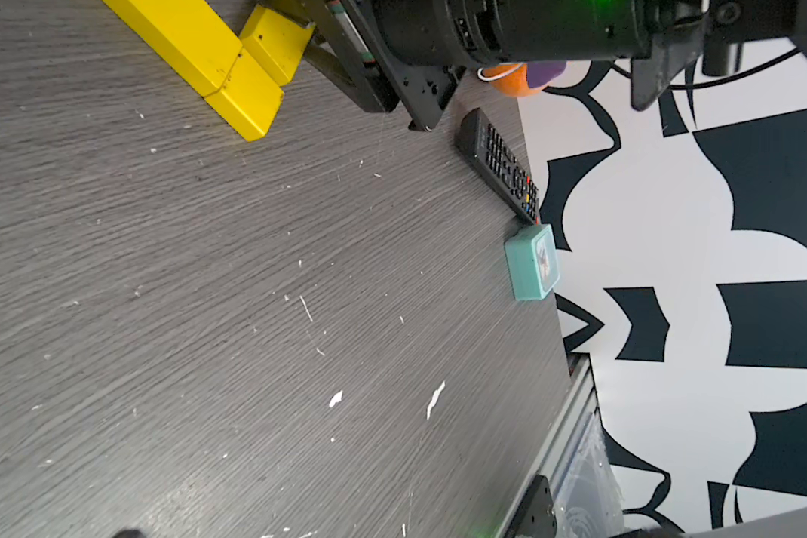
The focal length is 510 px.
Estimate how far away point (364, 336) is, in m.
0.336
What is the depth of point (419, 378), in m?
0.384
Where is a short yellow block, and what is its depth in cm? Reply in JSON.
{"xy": [274, 38], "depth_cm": 26.5}
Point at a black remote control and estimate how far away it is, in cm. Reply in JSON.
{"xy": [480, 142], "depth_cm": 44.4}
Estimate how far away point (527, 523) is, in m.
0.489
